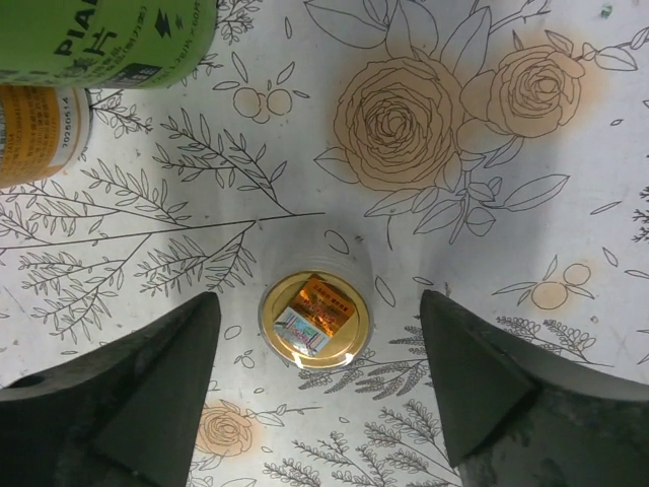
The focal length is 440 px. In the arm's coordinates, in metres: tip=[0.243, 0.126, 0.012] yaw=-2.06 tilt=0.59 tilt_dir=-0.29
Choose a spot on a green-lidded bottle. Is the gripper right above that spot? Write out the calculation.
Green-lidded bottle: pixel (44, 43)
Where the gripper would land: (319, 302)
Gap right in the picture ~ -0.038 m
Gap up in the picture ~ 0.074 m
Picture right, in the arm's axes = (cos(yaw), sin(yaw)) = (cos(-2.06), sin(-2.06)) = (-0.470, -0.883)
Picture up, in the arm's axes = (-sin(yaw), cos(yaw)) = (0.883, -0.470)
Move = gap right * picture right + gap up * picture up = -0.038 * (-0.470, -0.883) + 0.074 * (0.883, -0.470) = (0.083, -0.001) m
Goal = tip + move = (0.243, 0.126) + (0.083, -0.001) = (0.326, 0.125) m
Length of the move = sqrt(0.083**2 + (-0.001)**2) = 0.083 m
Lined up (within 0.02 m)? 0.083 >= 0.02, so no
